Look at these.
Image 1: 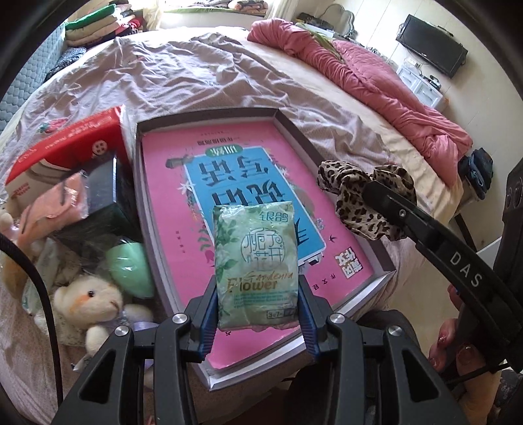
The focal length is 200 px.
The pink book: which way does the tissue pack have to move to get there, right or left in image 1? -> left
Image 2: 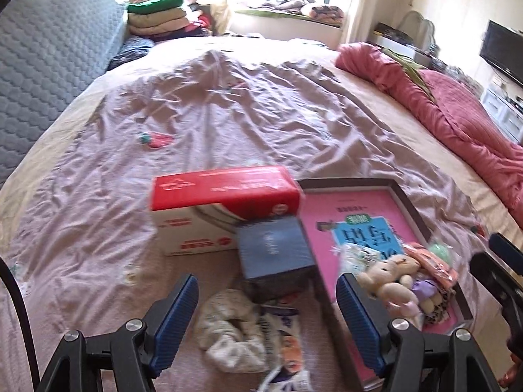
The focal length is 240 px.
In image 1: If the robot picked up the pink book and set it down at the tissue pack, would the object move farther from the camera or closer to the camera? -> closer
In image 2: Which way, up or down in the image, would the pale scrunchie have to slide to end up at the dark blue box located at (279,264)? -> up
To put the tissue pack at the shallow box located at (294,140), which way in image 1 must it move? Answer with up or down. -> up
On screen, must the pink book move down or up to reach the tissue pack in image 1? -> down
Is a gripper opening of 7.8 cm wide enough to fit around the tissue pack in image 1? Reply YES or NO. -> YES
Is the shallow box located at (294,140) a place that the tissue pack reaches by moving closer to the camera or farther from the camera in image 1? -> farther
